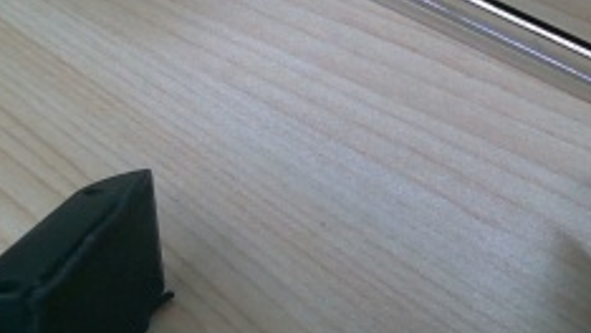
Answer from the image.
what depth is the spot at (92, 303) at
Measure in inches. 2.6 in
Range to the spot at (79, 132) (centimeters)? 11.8 cm
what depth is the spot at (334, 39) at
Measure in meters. 0.125 m
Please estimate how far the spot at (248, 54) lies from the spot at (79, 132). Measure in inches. 1.6 in
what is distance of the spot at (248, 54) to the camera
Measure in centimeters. 12.5 cm
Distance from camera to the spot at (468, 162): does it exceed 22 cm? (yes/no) no
